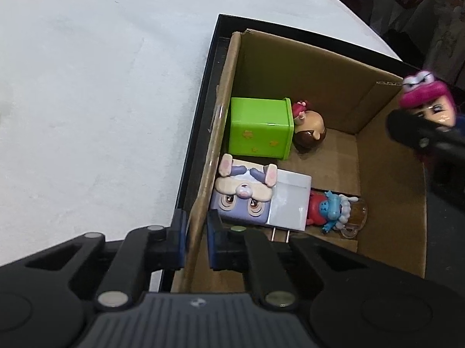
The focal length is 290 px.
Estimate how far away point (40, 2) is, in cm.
35.5
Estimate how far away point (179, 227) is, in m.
0.110
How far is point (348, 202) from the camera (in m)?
0.216
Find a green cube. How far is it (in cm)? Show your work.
Pixel: (261, 124)
Endpoints: (230, 126), (293, 129)
Size in the image = sqrt((293 - 230)**2 + (129 - 126)**2) = 63 px
Actual size ~ 4.8 cm
Distance from the camera = focal length * actual size / size in the image = 290 * 4.8 / 63 = 22.1 cm
